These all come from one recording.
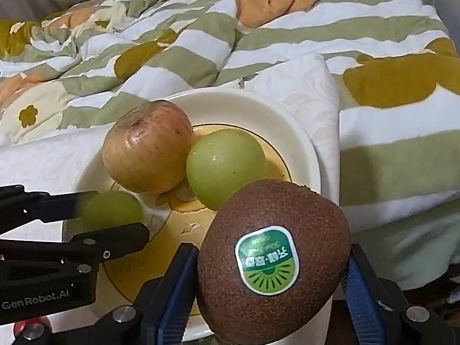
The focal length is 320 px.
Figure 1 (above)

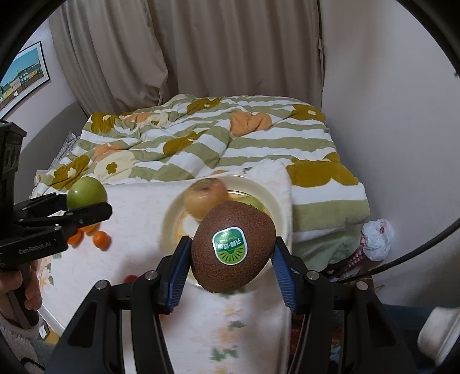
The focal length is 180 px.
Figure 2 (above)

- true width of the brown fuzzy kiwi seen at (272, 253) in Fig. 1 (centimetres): 4.6
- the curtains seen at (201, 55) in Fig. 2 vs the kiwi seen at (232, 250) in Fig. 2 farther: curtains
